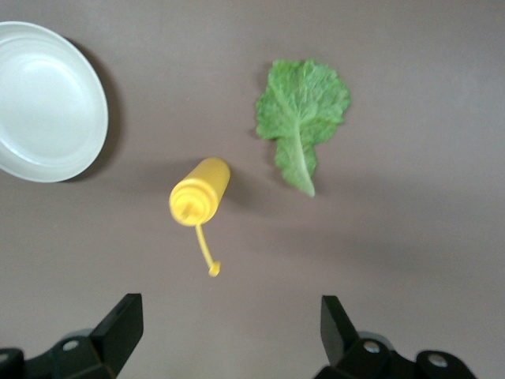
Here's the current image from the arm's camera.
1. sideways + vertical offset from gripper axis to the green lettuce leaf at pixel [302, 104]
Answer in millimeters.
Right by 74 mm, then up by 142 mm
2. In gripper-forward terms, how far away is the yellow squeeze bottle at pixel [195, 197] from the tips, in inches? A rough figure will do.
Approximately 5 in
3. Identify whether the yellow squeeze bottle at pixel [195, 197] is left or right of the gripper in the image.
Left
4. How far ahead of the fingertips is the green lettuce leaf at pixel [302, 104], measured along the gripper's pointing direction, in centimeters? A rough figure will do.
Approximately 24 cm
